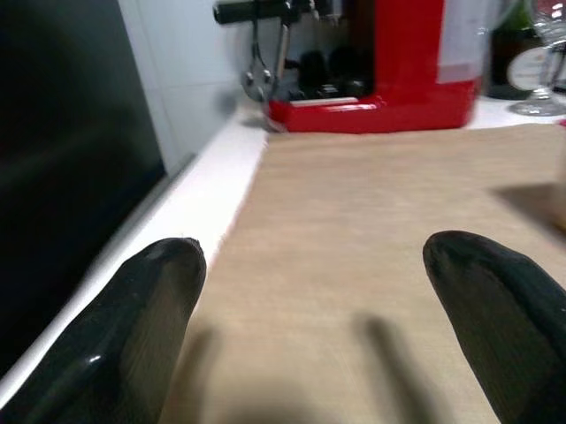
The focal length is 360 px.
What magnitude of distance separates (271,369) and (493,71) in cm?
54.7

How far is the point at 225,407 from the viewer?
0.442ft

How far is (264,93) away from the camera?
45.6cm

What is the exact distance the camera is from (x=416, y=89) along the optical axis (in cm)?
39.9

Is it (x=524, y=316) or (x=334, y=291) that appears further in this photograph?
(x=334, y=291)

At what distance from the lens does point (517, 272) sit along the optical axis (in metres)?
0.07

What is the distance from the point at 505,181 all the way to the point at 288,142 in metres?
0.23

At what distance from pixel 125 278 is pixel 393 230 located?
7.55 inches

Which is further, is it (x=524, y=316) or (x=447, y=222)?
(x=447, y=222)

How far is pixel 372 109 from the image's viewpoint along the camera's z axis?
0.41 metres

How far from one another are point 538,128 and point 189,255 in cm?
43.7

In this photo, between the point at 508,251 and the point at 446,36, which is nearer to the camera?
the point at 508,251

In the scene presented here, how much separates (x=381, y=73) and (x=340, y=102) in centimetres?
5.4

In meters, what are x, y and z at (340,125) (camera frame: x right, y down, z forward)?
(0.063, -0.102, 0.423)

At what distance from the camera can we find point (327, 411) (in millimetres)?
130

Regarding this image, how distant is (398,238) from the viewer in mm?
226

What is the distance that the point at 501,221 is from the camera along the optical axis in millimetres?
229

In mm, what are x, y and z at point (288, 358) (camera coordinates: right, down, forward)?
(1, 61, 152)

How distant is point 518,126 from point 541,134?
0.103 feet

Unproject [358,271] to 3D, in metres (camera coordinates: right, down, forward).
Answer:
(0.040, 0.033, 0.200)

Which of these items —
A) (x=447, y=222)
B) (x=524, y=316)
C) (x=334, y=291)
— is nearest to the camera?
(x=524, y=316)

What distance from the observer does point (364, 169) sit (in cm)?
33.2

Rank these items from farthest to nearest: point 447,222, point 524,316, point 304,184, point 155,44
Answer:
point 155,44, point 304,184, point 447,222, point 524,316
